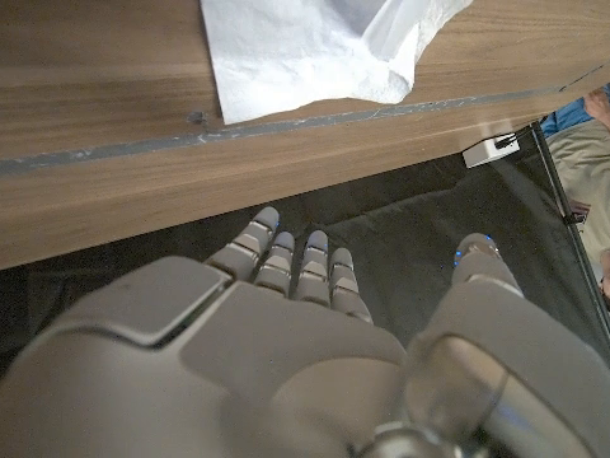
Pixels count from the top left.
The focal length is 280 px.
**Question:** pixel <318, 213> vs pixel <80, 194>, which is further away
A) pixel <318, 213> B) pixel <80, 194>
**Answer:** A

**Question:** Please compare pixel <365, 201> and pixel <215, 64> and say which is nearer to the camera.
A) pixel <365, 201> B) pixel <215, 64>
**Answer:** B

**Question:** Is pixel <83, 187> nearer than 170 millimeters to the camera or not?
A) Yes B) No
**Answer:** B

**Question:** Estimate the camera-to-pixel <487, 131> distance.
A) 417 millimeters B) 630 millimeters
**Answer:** B

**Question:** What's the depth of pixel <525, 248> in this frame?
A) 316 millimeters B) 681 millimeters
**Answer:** B

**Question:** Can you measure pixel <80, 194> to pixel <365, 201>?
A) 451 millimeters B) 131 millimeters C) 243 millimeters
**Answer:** A

